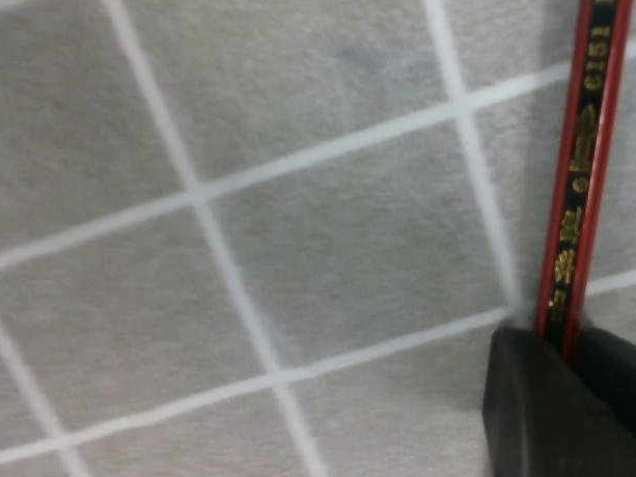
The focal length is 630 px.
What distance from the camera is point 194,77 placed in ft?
0.328

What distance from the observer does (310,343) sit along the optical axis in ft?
0.378

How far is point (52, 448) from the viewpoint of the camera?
126mm

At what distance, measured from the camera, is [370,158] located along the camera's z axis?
10.3 centimetres

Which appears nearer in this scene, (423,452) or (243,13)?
(243,13)

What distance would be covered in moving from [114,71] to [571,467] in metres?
0.085

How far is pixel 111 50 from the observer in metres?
0.099

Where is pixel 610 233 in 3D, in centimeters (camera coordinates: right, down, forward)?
(4.8, -0.1, 10.6)

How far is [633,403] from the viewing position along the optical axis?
0.286 ft

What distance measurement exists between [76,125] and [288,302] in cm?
4.6

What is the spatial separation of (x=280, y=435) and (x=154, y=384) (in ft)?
0.086

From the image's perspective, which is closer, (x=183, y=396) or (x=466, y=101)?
(x=466, y=101)

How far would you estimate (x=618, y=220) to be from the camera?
105 millimetres

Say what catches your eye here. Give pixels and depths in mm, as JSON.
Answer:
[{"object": "pen", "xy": [580, 166], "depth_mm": 99}]

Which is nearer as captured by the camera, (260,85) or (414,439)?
(260,85)

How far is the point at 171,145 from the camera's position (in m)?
0.104

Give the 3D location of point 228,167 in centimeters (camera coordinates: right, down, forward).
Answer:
(-1.5, -1.2, 10.5)
